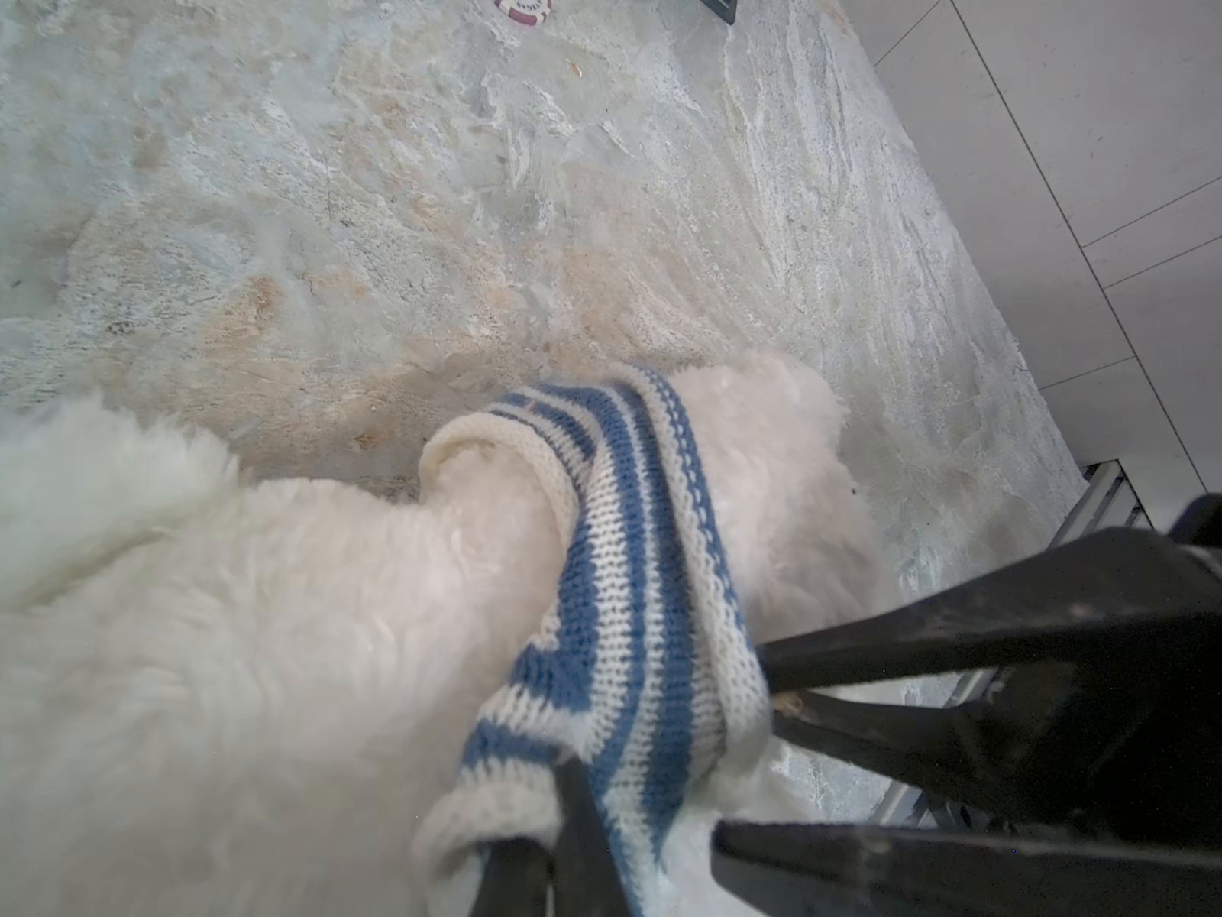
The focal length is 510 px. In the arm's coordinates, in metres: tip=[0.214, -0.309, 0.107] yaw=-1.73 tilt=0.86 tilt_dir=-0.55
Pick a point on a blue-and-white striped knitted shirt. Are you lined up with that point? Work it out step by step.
Blue-and-white striped knitted shirt: pixel (637, 685)
Where the gripper would land if lowered vertically: (426, 727)
Offset right in the picture ≈ 0.015 m
Offset up in the picture ≈ 0.016 m
Picture right, in the arm's axes = (cos(yaw), sin(yaw)) = (cos(-1.73), sin(-1.73)) = (-0.159, -0.987)
Picture up, in the arm's axes = (-sin(yaw), cos(yaw)) = (0.987, -0.159)
Move = offset right · picture right + offset up · picture up = 0.015 · (-0.159, -0.987) + 0.016 · (0.987, -0.159) = (0.013, -0.017) m
Goal = tip + move = (0.214, -0.309) + (0.013, -0.017) = (0.227, -0.326) m
Distance to move = √(0.013² + (-0.017)²) = 0.021 m
Lined up (within 0.02 m)? 0.021 ≥ 0.02, so no
